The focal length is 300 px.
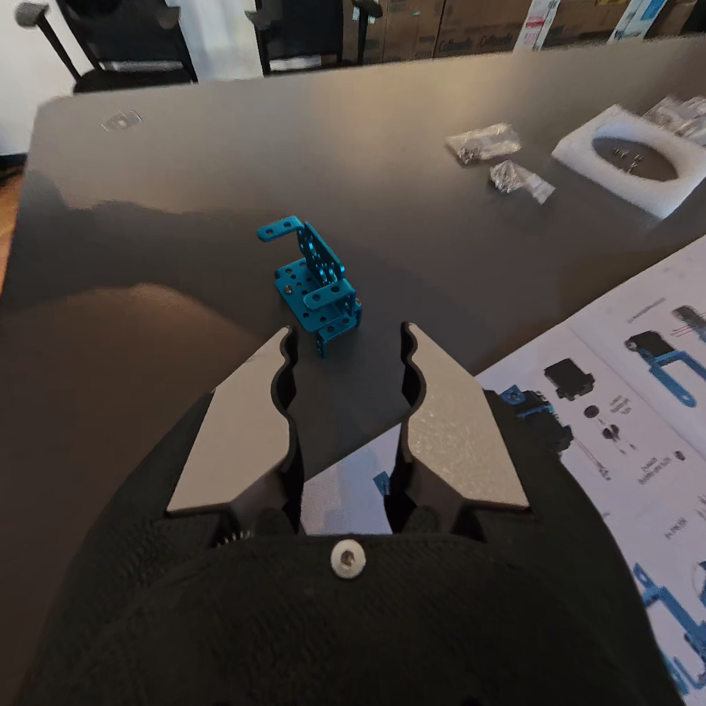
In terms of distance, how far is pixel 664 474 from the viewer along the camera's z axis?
16.2cm

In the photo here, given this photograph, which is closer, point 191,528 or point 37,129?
point 191,528

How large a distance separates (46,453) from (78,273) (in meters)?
0.124

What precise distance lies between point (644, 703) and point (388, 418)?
0.442 ft

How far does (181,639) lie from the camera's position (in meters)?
0.042

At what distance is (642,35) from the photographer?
257.2 cm

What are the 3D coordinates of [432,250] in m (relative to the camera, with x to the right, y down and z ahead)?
(0.063, -0.081, 0.233)

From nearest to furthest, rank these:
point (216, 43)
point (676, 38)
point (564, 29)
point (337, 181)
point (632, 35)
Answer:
point (337, 181) → point (676, 38) → point (216, 43) → point (564, 29) → point (632, 35)

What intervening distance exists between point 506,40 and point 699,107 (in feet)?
9.599

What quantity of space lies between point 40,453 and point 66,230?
16.8 cm

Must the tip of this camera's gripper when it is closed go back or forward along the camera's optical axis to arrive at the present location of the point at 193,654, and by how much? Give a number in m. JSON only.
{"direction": "back", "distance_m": 0.113}

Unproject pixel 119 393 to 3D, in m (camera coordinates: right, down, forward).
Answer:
(-0.134, 0.024, 0.170)

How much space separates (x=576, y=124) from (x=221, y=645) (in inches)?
19.23

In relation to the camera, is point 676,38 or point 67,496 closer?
point 67,496

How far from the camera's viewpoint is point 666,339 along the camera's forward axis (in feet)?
0.627

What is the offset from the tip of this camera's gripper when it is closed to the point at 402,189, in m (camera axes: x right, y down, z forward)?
(0.046, -0.132, 0.111)

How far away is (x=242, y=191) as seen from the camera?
0.829 ft

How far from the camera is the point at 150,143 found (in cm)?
27.5

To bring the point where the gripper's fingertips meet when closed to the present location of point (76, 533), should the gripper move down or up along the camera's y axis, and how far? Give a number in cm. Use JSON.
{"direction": "down", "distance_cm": 9.8}

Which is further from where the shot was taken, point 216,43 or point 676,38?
point 216,43

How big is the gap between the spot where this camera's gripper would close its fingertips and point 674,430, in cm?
20.1

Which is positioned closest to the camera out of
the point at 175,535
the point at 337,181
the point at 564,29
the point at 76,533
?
the point at 175,535

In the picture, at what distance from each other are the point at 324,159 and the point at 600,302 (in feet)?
0.842

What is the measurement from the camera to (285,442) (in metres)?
0.076

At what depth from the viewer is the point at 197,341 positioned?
18.8cm

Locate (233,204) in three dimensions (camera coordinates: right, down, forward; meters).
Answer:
(-0.098, -0.123, 0.244)

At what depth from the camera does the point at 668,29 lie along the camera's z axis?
2.598 metres
